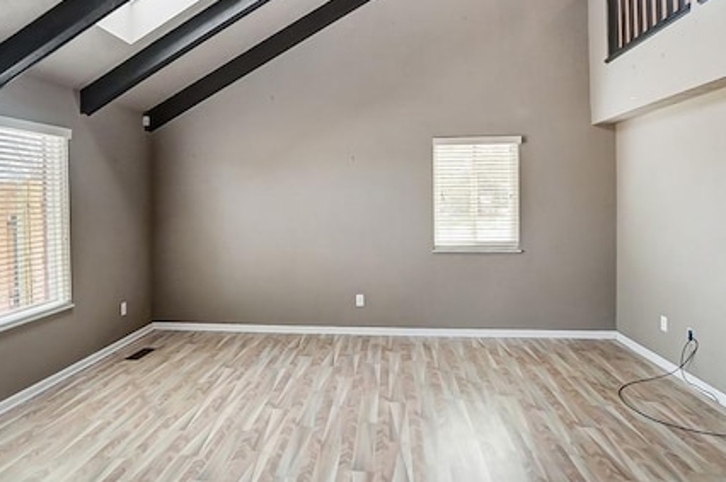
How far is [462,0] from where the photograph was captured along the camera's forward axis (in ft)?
16.5

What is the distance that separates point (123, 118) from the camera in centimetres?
481

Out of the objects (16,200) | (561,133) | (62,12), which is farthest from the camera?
(561,133)

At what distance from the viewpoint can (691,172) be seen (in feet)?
12.9

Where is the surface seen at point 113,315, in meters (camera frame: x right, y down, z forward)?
(-2.38, 0.71, 4.75)

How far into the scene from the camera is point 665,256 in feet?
14.3

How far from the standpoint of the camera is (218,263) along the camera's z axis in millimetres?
5433

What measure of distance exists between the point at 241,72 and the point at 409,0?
1.88 m

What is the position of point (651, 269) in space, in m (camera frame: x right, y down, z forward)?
(2.40, 0.22, 4.58)

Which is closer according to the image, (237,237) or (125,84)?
(125,84)

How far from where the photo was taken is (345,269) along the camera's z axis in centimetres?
536

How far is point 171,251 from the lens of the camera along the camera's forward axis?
5.45m

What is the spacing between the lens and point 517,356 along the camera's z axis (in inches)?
187

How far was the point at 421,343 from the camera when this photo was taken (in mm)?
5133

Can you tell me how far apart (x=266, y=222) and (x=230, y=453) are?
2.80 metres

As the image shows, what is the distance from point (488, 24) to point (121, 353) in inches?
188

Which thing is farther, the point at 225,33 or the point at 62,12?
the point at 225,33

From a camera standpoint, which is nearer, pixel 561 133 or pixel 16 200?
pixel 16 200

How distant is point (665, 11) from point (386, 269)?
3171 mm

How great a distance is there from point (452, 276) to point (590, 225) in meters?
1.41

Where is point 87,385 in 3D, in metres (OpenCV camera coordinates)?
(-2.14, 1.11, 3.90)

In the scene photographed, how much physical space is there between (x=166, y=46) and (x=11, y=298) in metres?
2.23

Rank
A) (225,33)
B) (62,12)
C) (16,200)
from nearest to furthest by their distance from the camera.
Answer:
1. (62,12)
2. (16,200)
3. (225,33)
